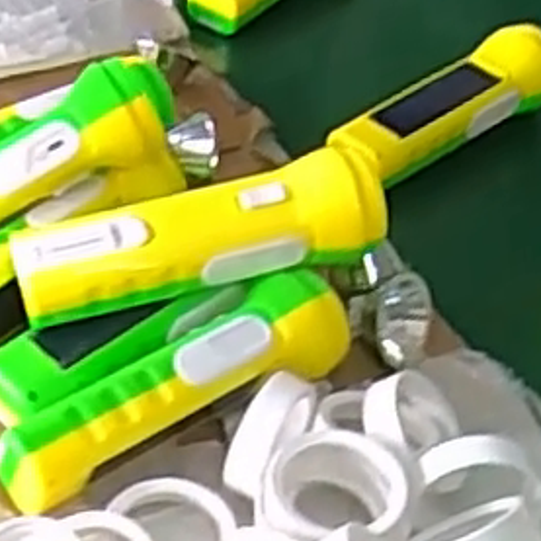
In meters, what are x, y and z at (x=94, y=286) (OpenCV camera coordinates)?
(-0.073, 0.006, 0.488)

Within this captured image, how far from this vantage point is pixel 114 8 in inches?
27.97

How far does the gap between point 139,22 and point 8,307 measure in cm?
24.7

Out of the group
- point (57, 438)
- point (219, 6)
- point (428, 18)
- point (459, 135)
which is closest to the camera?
point (57, 438)

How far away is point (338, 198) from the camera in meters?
0.493

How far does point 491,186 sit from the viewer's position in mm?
670

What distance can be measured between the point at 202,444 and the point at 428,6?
0.609 metres

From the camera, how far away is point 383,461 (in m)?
0.455

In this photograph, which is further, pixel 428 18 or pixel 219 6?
pixel 428 18

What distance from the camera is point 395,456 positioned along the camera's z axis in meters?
0.457

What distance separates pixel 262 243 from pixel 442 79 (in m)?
0.206

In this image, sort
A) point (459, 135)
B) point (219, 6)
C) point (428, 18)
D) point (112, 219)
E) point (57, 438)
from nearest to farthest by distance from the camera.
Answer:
point (57, 438) → point (112, 219) → point (459, 135) → point (219, 6) → point (428, 18)

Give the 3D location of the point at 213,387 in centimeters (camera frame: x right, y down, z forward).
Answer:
(-2.3, 4.8, 47.9)

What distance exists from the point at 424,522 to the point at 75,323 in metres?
0.165

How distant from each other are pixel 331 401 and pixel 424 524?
6.6cm

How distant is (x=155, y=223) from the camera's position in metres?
0.498

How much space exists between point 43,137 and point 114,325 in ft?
0.293

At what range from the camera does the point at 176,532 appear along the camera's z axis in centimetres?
47.9

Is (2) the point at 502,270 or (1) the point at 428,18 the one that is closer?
(2) the point at 502,270

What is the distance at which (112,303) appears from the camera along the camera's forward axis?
19.55 inches

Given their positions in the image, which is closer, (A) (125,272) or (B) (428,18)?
(A) (125,272)

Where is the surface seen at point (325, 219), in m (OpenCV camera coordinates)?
(0.022, -0.021, 0.496)

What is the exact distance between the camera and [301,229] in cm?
49.7
